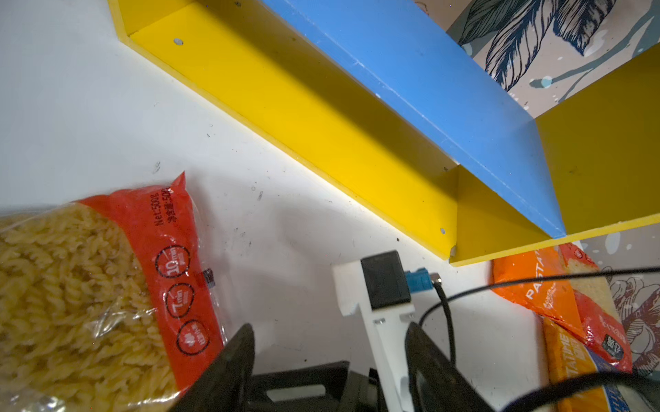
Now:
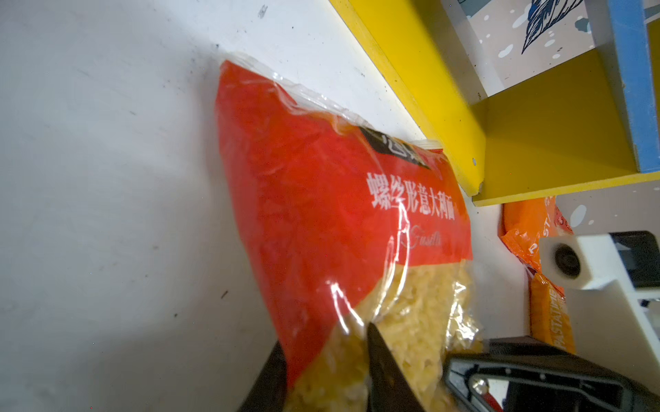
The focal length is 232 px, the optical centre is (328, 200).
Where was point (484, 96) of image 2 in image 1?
[452, 166]
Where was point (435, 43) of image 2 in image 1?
[391, 151]
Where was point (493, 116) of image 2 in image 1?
[462, 184]
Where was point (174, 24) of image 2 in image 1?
[218, 228]
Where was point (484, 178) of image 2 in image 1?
[456, 243]
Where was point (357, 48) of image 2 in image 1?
[325, 186]
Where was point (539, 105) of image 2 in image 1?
hidden
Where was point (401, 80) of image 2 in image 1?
[360, 196]
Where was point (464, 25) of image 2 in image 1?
hidden
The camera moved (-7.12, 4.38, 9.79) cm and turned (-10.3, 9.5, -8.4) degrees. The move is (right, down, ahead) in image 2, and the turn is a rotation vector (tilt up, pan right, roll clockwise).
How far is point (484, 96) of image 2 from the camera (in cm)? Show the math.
Same point in image 1: (452, 166)
Lens distortion: small
Corrected for the turn = (452, 166) rotated by (10.3, -9.5, 8.4) degrees = (416, 141)
Parallax in x = 416 - 484 = -68 px
Pixels from centre = 416 - 328 = 88 px
Depth = (focal length · move right - pixels from centre · move ahead) / parallax = (232 · (-7.12) - 88 · 9.79) / (-68) = (-1651.84 - 861.52) / (-68) = -2513.36 / (-68) = 37.0 cm
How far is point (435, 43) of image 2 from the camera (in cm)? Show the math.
Same point in image 1: (391, 151)
Lens distortion: small, but non-square pixels can throw off triangulation
Estimated depth ≈ 27.6 cm
